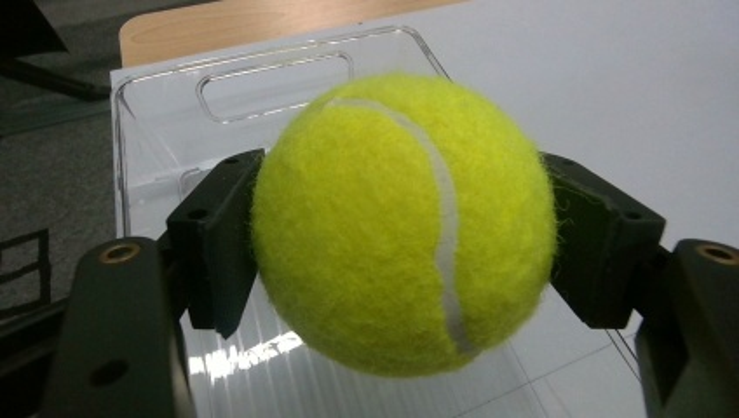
how far away is the spot at (671, 126) from the camera in this shot 285 mm
Tell me the distance between the spot at (678, 232) and the spot at (49, 185). 1317 mm
Can you tell if the spot at (619, 333) is closer to the camera than the spot at (678, 232)? True or false? true
Tell me whether the spot at (408, 335) is closer to the camera than the spot at (93, 188). True or false? true
From the camera's point of view, is the spot at (391, 356) or the spot at (49, 185) farther away? the spot at (49, 185)
distance the spot at (619, 333) and the spot at (93, 188) 1205 mm
